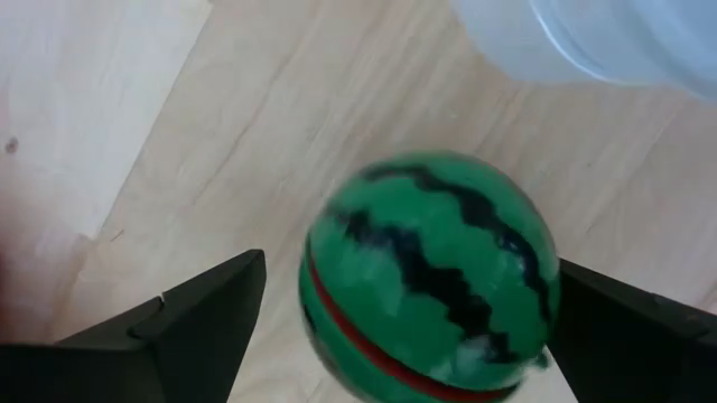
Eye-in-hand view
Q: State the lateral offset of the green striped ball @ (x=431, y=269) with respect to the gripper tips. Roughly is fine.
A: Right: 4 millimeters
